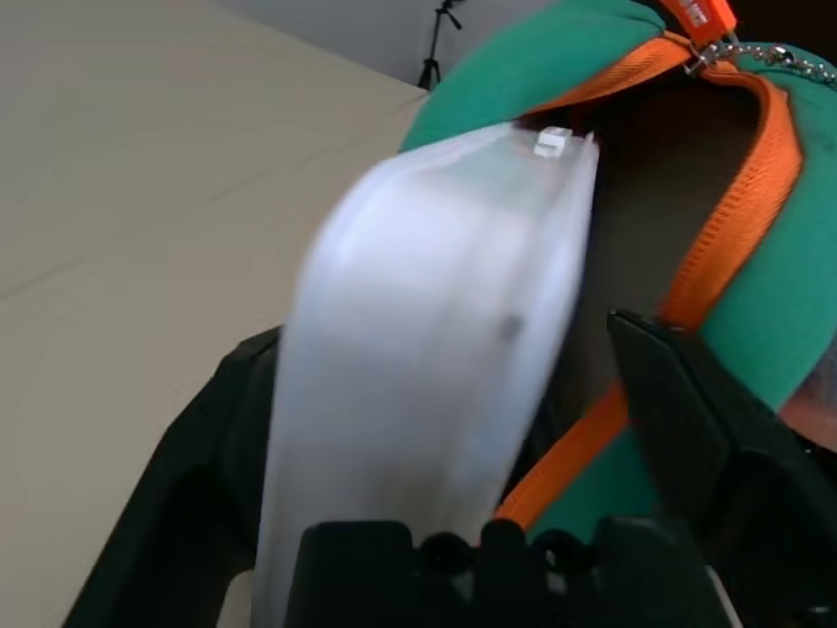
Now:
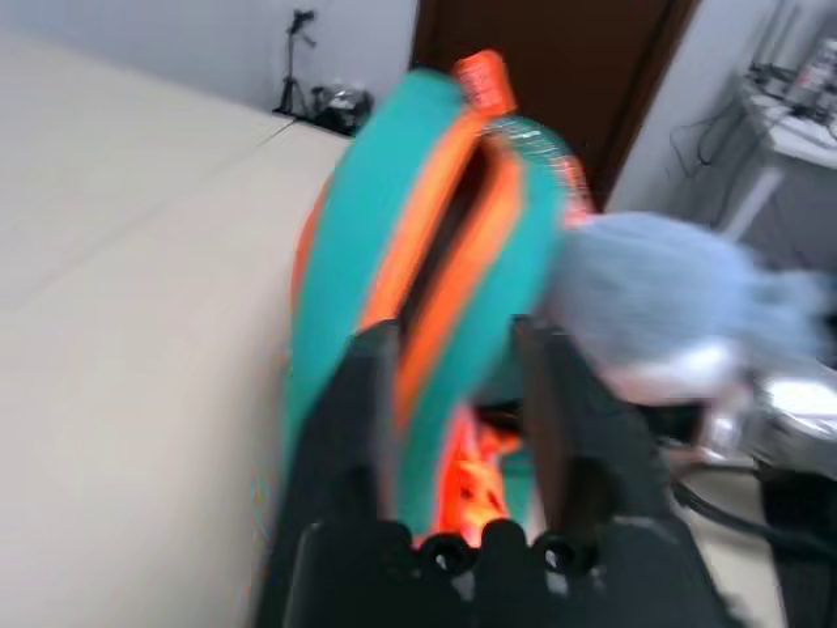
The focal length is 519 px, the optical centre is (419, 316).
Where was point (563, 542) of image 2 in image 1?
on the gripper
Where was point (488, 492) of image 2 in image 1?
hidden
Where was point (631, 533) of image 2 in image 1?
on the gripper
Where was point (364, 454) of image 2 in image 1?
on the gripper
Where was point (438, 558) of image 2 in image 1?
on the gripper
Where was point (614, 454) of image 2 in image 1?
on the gripper
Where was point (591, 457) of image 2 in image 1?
on the gripper
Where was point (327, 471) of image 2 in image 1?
on the gripper
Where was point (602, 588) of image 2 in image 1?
on the gripper
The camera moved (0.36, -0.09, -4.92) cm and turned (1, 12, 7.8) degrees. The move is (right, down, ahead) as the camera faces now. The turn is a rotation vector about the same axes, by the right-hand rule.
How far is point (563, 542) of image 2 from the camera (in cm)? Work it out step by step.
Same point in image 1: it moves with the camera, so can't triangulate
Estimated depth ~ 6.3 cm
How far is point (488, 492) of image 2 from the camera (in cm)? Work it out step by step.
Same point in image 1: hidden, so can't triangulate
Estimated depth ~ 25.8 cm
